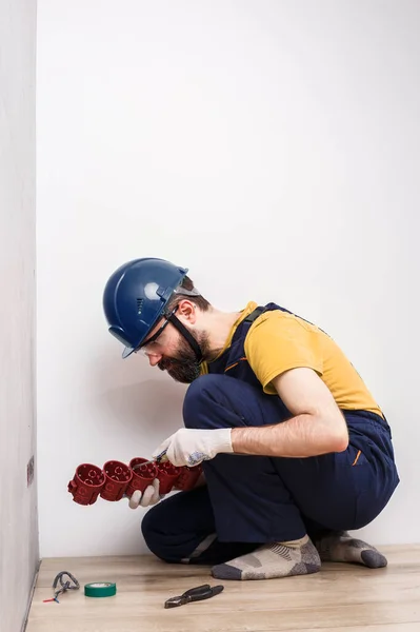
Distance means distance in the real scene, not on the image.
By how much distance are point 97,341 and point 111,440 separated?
0.31 metres

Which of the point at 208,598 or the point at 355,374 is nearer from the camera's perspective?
the point at 208,598

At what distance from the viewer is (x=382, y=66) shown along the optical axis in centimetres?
260

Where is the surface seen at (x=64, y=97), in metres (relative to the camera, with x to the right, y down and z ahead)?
(-0.46, -0.70, 2.39)

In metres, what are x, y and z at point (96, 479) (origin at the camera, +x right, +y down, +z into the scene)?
(-0.31, 0.44, 2.02)

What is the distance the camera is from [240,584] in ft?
6.28

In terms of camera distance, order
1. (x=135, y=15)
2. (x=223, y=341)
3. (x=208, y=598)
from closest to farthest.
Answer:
1. (x=208, y=598)
2. (x=223, y=341)
3. (x=135, y=15)

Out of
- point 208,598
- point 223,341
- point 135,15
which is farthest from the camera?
point 135,15

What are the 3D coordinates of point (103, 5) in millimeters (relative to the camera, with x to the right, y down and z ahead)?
(-345, -1007, 2441)

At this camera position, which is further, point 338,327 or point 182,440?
point 338,327

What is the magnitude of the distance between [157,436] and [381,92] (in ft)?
4.59

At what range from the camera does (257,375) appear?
1.88m

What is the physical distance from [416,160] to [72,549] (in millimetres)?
1718

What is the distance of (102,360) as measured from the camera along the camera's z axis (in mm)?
2355

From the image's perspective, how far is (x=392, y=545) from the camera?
2455 millimetres

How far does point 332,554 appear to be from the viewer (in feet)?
7.15

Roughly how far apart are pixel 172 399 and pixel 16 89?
111 centimetres

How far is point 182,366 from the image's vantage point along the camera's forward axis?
2.11 m

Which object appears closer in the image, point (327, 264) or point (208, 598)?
point (208, 598)

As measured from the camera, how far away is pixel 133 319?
202 cm

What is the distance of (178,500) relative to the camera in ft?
7.43

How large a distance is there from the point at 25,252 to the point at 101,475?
2.05 feet

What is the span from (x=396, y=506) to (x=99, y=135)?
1.55m
